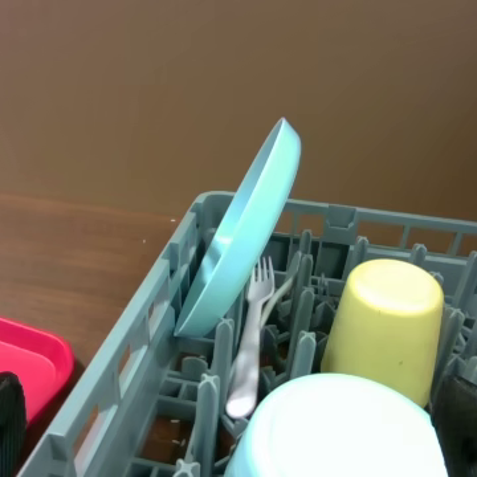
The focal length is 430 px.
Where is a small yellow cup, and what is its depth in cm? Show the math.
Location: (384, 333)
Opposite edges: (337, 310), (438, 342)
Size in the image = √((438 - 337)² + (342 - 310)²) = 106 px
True size ≈ 6.1 cm
Distance = focal length · true size / size in the image = 430 · 6.1 / 106 = 24.7 cm
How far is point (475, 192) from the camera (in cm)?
55.5
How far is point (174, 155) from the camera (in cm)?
60.5
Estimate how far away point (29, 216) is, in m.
0.61
